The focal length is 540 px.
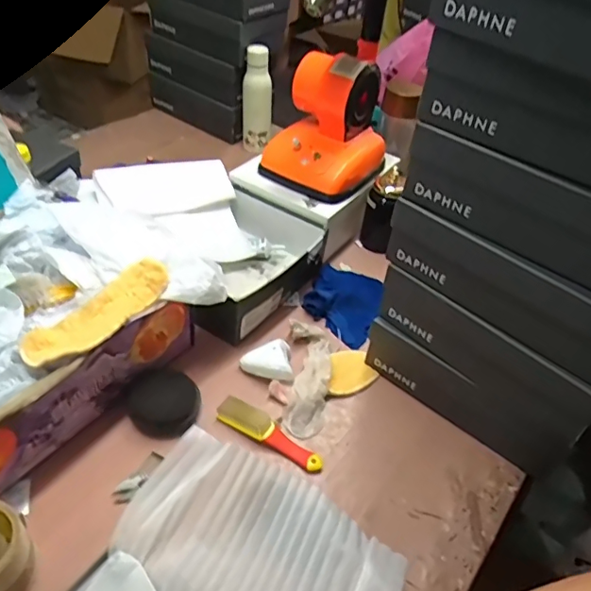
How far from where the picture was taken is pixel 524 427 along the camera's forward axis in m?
0.67

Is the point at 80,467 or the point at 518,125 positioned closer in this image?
the point at 518,125

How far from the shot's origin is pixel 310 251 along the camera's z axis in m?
0.88

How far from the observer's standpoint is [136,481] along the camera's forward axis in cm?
65.4

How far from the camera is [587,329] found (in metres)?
0.56

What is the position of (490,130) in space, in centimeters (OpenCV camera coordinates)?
(19.6, -16.6, 54.0)

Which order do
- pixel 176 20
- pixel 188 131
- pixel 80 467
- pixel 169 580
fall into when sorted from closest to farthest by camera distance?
pixel 169 580 < pixel 80 467 < pixel 176 20 < pixel 188 131

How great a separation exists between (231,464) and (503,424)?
369 millimetres

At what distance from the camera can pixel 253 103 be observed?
47.37 inches

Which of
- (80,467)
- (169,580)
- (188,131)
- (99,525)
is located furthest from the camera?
(188,131)

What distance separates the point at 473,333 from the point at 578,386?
0.421 feet

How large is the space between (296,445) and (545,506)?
0.61 meters

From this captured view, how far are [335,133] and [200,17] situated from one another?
456 mm

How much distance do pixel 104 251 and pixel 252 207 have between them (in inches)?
13.86

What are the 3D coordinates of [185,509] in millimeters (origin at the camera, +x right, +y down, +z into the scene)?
(-106, 205, 515)

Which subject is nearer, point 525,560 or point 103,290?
point 103,290

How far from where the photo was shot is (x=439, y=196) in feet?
2.02

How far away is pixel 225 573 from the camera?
0.49m

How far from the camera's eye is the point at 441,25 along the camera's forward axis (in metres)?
0.51

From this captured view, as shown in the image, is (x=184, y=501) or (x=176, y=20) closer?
(x=184, y=501)

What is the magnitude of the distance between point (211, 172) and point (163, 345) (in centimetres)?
38.1

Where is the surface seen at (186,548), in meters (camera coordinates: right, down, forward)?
(-0.102, 0.236, 0.502)

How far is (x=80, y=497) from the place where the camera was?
0.65 meters
